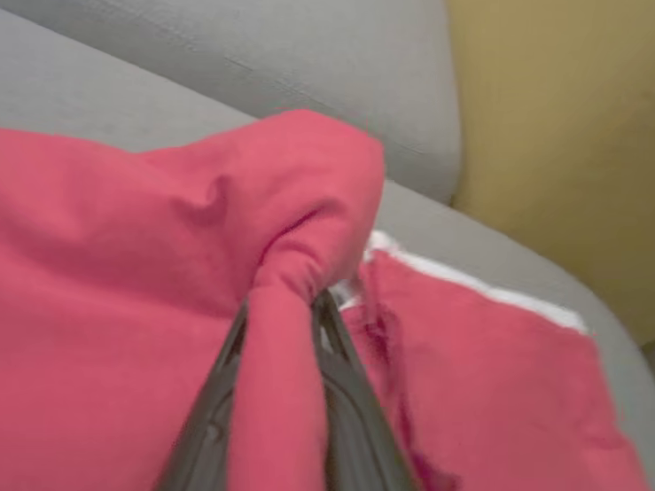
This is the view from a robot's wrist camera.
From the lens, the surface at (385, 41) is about 58.6 centimeters away.
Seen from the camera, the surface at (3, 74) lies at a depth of 23.4 centimeters.
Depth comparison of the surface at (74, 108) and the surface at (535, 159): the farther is the surface at (535, 159).
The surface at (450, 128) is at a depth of 57.4 centimeters.
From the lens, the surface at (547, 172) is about 46.0 centimeters away.
